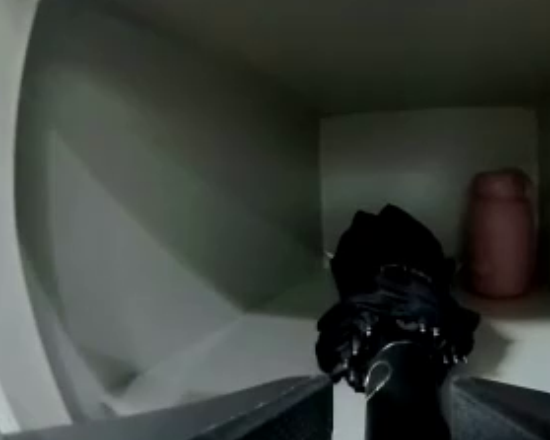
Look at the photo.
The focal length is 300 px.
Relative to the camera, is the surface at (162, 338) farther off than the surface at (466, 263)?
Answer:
No.
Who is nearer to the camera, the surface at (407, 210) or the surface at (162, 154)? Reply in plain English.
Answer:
The closer one is the surface at (162, 154).
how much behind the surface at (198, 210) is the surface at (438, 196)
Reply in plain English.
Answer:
The surface at (438, 196) is farther by 0.074 metres.
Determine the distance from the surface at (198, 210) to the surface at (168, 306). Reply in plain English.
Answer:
0.079 metres
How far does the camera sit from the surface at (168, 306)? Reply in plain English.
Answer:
It's about 0.235 metres away.
